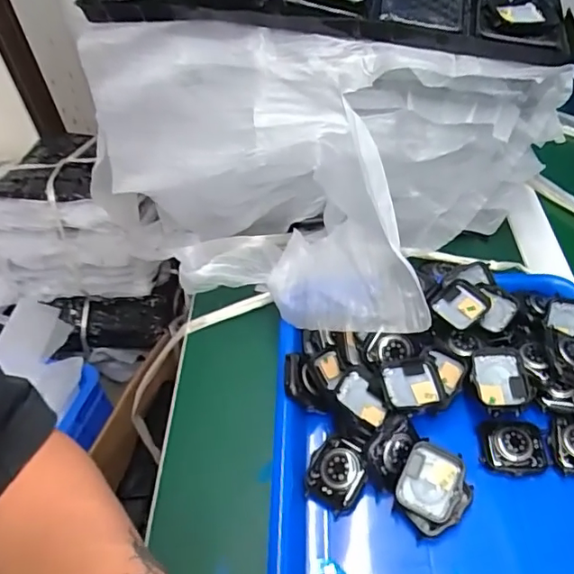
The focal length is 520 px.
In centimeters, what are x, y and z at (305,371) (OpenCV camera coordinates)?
(1.4, 6.0, 37.1)

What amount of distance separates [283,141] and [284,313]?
12.6 centimetres

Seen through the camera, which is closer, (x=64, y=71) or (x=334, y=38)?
(x=334, y=38)

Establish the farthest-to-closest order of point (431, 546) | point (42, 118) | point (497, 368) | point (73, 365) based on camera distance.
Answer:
point (42, 118)
point (73, 365)
point (497, 368)
point (431, 546)

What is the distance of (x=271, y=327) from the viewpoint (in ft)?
1.487

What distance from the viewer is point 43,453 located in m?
0.325

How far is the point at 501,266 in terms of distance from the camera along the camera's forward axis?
434 millimetres

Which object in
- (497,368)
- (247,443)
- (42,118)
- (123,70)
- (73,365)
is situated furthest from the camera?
(42,118)

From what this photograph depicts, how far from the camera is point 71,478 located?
0.318m

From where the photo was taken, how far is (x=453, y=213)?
17.24 inches

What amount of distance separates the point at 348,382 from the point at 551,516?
0.515 feet

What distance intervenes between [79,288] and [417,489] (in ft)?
3.023

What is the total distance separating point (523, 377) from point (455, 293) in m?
0.086

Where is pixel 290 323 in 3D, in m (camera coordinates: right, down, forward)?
(0.004, 0.027, 0.393)

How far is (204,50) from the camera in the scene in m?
0.378

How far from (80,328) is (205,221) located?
0.739m

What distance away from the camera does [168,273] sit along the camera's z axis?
3.833ft

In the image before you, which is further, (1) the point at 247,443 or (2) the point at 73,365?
(2) the point at 73,365

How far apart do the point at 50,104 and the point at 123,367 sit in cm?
66.7

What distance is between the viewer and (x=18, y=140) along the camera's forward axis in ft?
4.322

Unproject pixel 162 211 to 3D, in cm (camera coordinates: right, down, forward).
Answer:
(-10.9, -6.8, 48.7)

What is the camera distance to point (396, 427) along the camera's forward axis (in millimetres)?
336

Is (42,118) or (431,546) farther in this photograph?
(42,118)
